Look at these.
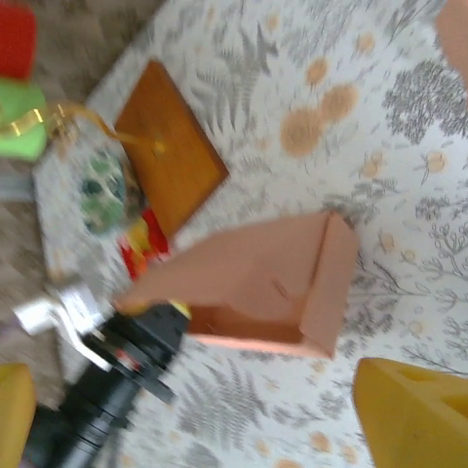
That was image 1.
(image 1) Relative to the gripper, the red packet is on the left.
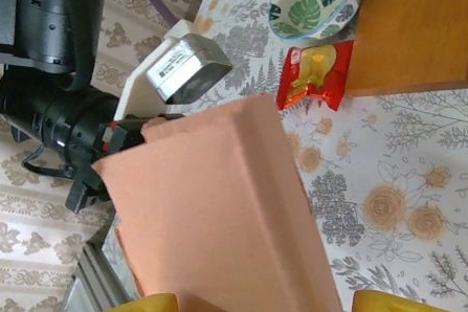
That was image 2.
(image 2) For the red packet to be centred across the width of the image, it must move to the left.
